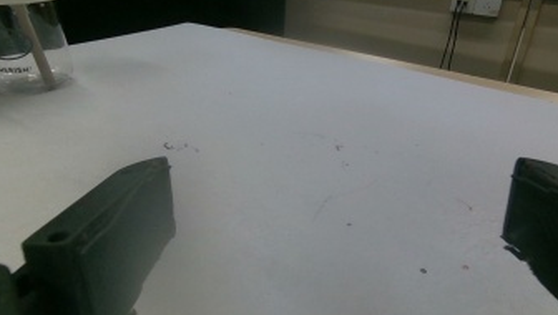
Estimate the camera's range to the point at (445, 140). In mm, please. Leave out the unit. 286
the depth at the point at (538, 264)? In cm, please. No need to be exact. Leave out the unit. 8
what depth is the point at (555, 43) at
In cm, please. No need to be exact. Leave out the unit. 120
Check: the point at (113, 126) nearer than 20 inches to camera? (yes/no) yes
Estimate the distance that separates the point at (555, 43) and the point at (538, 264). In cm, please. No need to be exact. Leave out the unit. 152
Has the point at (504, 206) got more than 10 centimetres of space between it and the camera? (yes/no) yes
